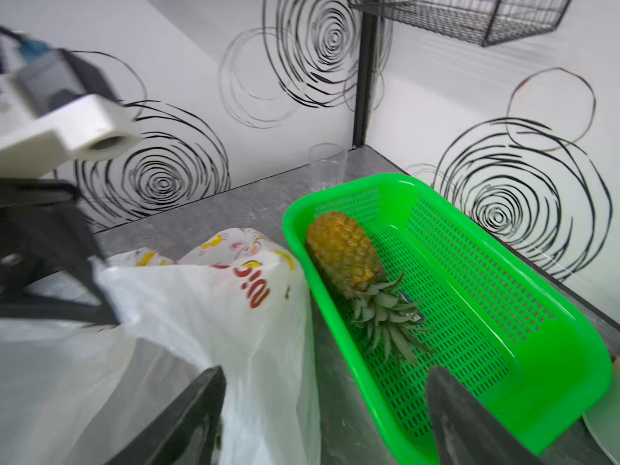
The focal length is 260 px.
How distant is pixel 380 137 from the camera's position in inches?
28.90

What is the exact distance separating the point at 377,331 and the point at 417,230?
225 mm

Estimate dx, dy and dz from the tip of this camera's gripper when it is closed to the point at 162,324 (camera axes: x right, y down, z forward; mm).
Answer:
(-102, 5, 81)

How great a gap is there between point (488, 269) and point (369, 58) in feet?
1.825

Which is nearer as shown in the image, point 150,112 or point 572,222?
point 572,222

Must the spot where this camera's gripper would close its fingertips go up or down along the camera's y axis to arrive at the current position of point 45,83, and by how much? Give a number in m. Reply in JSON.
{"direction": "up", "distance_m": 0.122}

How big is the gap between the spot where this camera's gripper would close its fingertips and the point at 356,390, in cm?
27.3

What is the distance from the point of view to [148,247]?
50.4 cm

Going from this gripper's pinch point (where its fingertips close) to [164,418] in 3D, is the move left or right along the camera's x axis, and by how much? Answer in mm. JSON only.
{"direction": "left", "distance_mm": 45}

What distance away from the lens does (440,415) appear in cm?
8.4

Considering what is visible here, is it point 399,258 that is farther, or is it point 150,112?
point 150,112

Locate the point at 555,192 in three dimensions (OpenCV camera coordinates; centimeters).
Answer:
(41.7, -6.3, 41.3)

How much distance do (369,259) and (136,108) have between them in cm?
50.6

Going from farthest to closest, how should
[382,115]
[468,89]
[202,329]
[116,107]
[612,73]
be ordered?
1. [382,115]
2. [468,89]
3. [612,73]
4. [202,329]
5. [116,107]

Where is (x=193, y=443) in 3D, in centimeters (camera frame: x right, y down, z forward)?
(-3.4, 5.8, 7.9)

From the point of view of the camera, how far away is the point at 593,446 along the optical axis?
0.273 metres

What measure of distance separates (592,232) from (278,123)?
2.120 feet

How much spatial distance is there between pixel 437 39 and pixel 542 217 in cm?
38.4

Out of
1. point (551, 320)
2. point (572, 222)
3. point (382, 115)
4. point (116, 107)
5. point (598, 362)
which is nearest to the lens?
point (116, 107)

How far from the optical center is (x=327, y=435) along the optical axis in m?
0.297

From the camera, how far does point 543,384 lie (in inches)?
10.77

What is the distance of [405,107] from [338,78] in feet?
0.613

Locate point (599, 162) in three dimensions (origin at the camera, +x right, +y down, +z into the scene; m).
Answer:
(0.427, -0.095, 0.356)

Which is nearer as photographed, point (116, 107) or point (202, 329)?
point (116, 107)

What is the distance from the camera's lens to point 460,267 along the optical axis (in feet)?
1.303

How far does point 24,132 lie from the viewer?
0.476 ft

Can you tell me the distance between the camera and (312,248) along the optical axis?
1.276 ft
